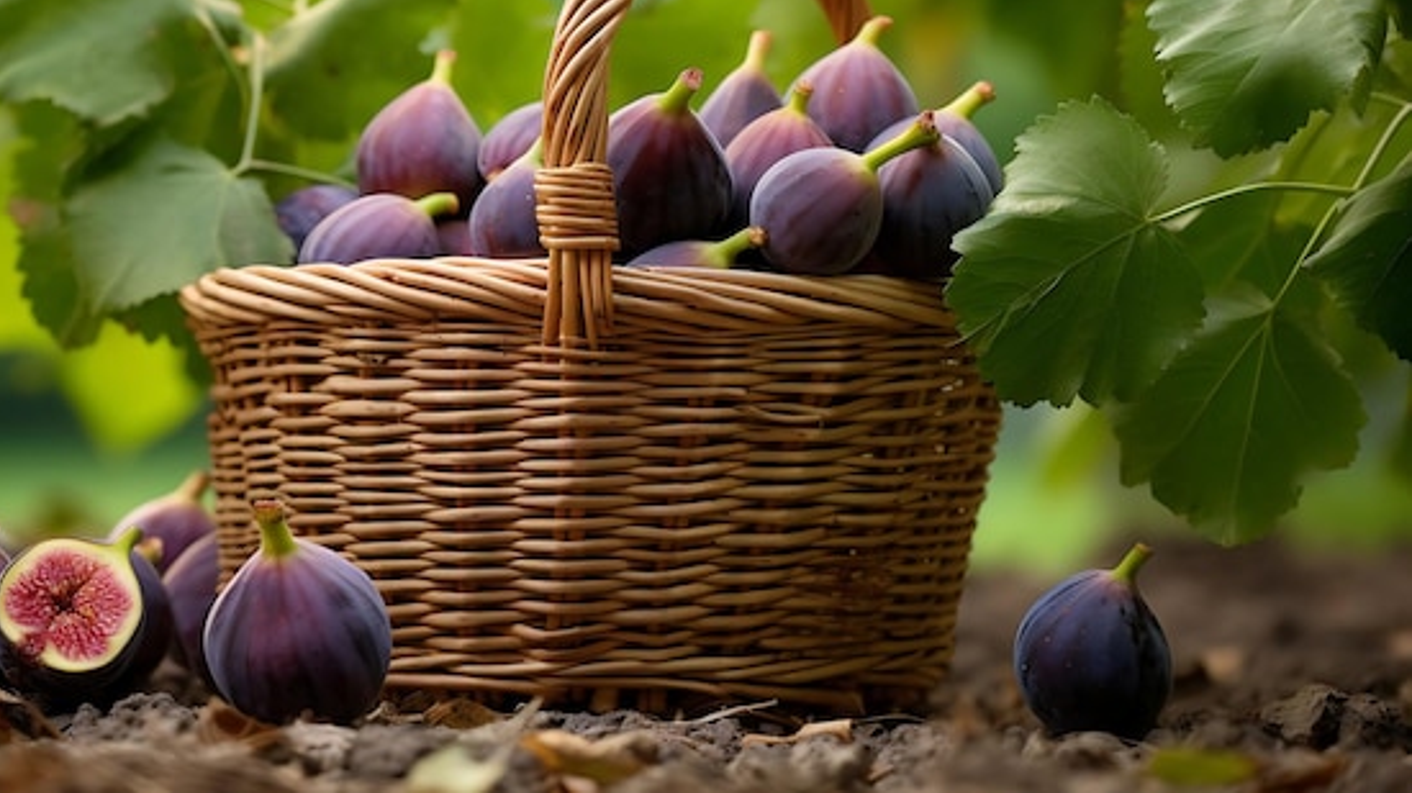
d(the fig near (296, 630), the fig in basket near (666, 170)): 0.18 meters
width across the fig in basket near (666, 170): 0.05 meters
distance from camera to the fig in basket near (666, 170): 0.83 meters
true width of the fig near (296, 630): 0.05 meters
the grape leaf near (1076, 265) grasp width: 0.09 meters
